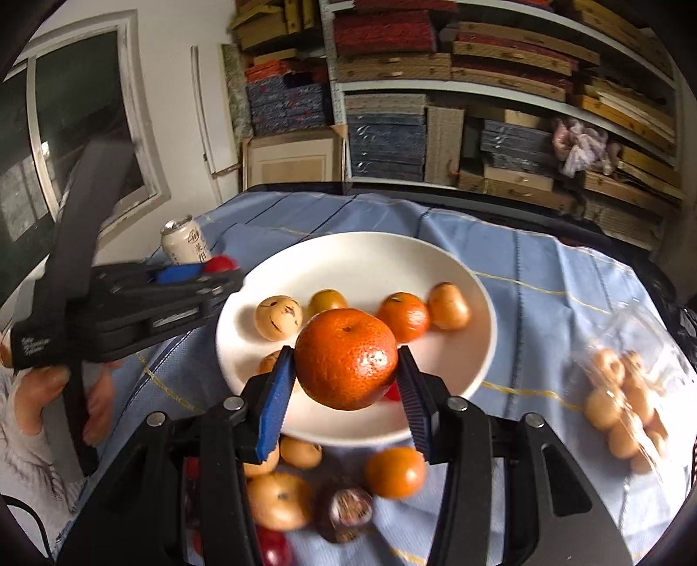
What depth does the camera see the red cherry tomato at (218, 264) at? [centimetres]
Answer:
21.4 cm
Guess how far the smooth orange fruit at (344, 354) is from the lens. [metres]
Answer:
0.102 m
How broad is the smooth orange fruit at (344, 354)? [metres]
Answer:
0.043 m
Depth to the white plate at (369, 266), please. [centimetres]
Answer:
32.3 cm
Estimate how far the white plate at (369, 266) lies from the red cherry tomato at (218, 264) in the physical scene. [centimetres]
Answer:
17.7 cm
